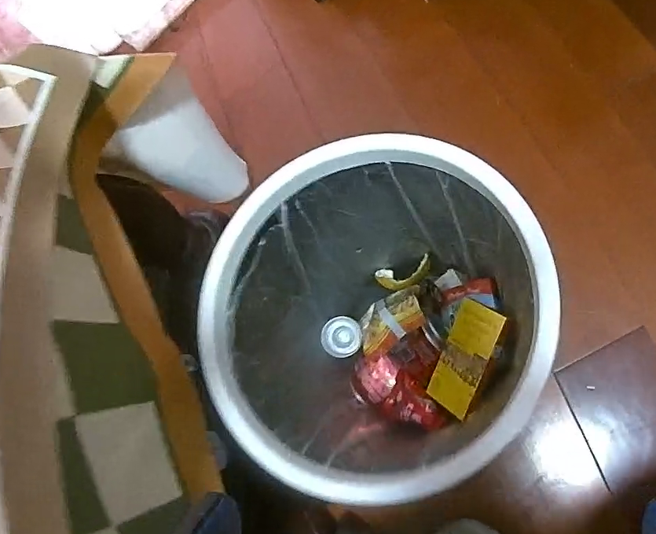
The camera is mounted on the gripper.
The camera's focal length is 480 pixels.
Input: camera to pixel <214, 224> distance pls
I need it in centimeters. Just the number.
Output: 70.4
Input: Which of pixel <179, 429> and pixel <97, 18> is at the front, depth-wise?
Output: pixel <179, 429>
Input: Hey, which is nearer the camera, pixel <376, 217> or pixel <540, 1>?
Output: pixel <376, 217>
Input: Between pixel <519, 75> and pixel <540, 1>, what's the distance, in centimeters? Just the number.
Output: 16.2
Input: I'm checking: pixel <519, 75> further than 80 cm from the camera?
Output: No.
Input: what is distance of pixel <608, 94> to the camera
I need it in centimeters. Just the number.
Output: 55.1
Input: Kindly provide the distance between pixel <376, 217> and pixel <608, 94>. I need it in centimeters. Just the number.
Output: 39.7
